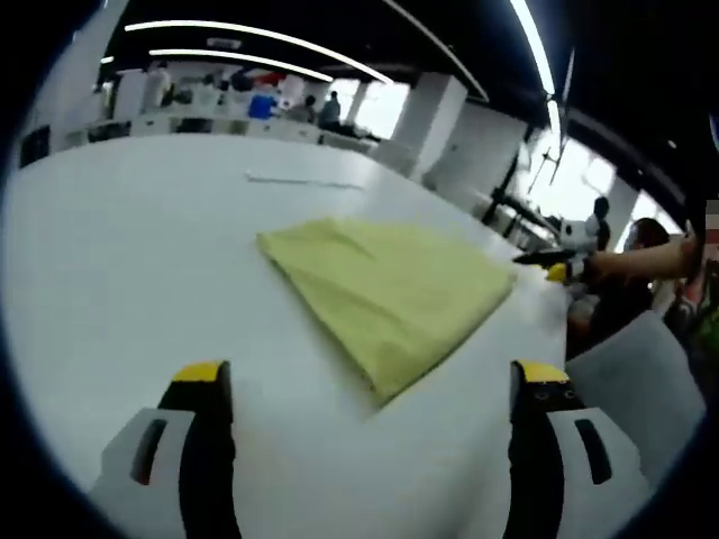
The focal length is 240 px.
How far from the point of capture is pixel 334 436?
0.11 m

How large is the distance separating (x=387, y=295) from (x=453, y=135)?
5.28 m

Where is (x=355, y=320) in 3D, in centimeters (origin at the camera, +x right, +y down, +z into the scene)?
(-1.1, 4.7, 19.3)

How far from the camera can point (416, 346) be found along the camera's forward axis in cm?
19.1

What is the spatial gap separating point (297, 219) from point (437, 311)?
21.7cm

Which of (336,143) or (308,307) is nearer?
(308,307)

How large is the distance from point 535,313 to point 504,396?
9.26 inches

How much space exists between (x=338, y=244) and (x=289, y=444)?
0.22 meters

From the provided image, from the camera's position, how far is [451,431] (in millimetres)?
130

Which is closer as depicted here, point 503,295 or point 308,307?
point 308,307

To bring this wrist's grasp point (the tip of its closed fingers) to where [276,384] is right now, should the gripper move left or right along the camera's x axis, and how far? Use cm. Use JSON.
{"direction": "left", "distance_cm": 5.4}

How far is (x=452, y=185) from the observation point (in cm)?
445.3

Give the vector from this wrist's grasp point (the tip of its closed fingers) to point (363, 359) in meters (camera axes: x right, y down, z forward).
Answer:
(-0.002, 0.019, 0.038)

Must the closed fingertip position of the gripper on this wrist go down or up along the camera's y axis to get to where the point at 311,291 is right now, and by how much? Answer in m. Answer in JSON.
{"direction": "up", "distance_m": 0.026}

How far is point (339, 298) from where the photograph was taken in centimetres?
20.8

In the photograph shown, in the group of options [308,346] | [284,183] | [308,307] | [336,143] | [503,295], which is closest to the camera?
[308,346]

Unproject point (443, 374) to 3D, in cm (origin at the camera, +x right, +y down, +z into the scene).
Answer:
(6.1, 9.2, 17.6)

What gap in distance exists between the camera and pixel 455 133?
14.160 ft

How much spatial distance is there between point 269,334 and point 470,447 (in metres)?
0.17

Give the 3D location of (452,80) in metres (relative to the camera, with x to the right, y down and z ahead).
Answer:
(1.519, -3.351, 3.222)

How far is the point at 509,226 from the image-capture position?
1871 mm

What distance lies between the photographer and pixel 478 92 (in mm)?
3487

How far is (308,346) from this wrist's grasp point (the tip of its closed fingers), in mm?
54

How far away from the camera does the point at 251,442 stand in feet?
0.29

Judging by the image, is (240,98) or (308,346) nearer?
(308,346)

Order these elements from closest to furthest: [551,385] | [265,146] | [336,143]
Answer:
[551,385]
[265,146]
[336,143]

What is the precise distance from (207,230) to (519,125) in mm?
5211
